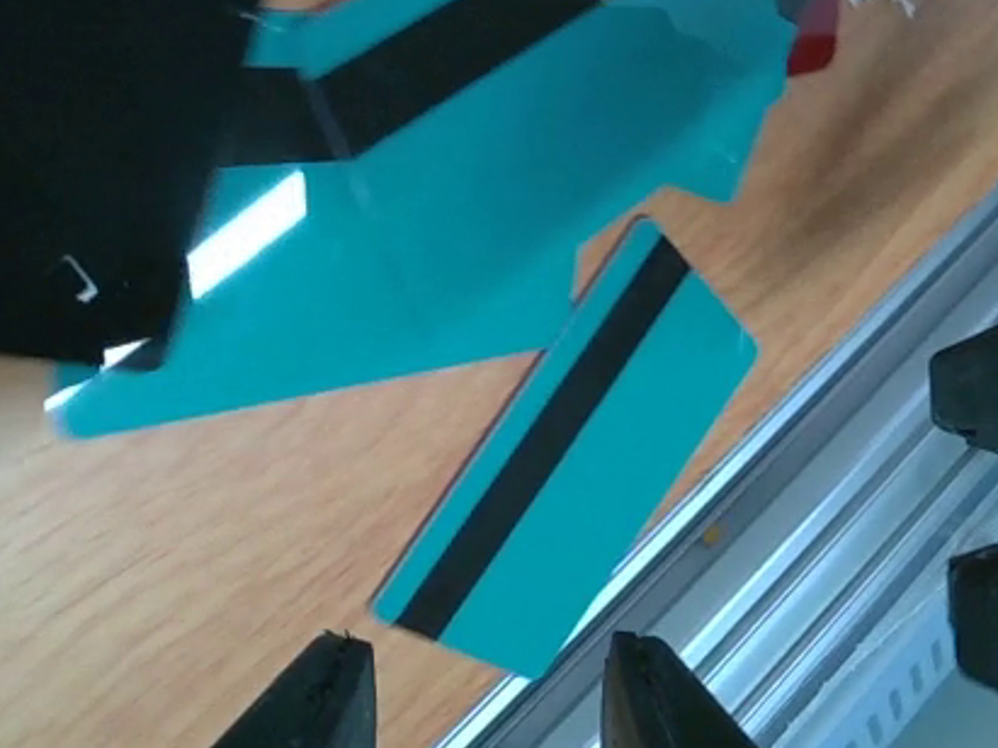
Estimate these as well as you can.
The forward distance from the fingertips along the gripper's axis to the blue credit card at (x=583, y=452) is 8 cm.
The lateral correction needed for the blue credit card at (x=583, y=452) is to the right.
